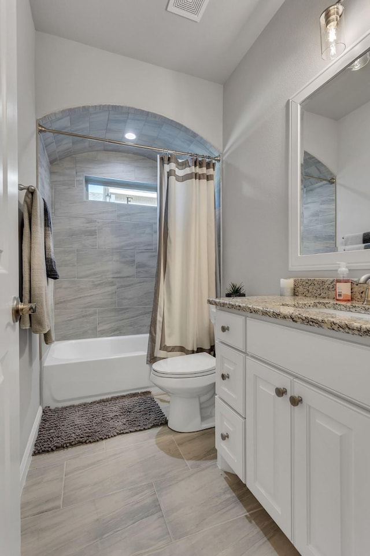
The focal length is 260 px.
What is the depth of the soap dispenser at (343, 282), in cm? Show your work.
Edge pixels: (343, 263), (343, 302)
Physical size: about 17.1 cm
Apparent size = 302 - 263 = 39 px
Depth = focal length * physical size / apparent size = 260 * 17.1 / 39 = 114.0 cm
